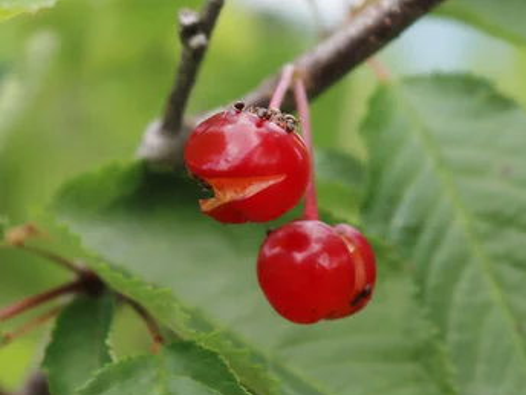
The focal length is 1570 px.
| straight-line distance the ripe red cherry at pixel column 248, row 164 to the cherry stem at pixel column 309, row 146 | 1.0 inches |
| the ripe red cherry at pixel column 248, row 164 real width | 0.7 inches |
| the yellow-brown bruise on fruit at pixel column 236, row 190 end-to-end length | 0.5 inches |
